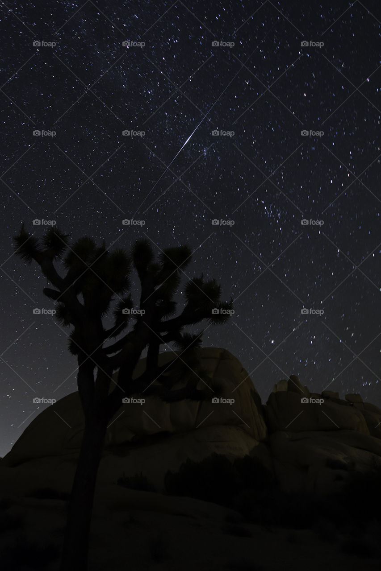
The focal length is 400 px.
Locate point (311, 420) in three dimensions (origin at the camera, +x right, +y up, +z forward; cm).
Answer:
(650, -729, 2148)

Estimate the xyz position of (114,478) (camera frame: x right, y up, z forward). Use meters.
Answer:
(-3.38, -8.57, 17.62)

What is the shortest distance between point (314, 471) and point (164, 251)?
41.8 ft

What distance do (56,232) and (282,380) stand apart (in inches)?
812

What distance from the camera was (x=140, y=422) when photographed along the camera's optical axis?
1997 centimetres

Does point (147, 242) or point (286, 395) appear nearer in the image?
point (147, 242)

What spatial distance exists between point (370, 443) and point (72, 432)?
15.0 m

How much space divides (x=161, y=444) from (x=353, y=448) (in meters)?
9.08

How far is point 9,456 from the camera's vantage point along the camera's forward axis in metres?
22.1

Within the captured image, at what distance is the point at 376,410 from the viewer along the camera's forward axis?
80.4 ft

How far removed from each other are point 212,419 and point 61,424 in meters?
8.31

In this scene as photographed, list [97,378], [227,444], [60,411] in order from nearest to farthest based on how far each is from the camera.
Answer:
[97,378], [227,444], [60,411]

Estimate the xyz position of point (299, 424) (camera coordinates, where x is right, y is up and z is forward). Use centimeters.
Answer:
(588, -753, 2148)

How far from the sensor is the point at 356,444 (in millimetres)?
19250

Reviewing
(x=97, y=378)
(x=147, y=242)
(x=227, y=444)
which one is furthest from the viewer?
(x=227, y=444)

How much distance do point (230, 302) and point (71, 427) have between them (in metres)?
15.8

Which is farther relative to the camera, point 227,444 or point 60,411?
point 60,411

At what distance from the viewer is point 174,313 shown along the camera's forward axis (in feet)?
28.9

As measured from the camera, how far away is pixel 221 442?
19.1 metres

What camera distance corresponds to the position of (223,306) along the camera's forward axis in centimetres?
889

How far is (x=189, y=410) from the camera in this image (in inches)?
814

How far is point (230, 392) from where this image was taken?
2158 cm

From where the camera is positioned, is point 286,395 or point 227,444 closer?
point 227,444
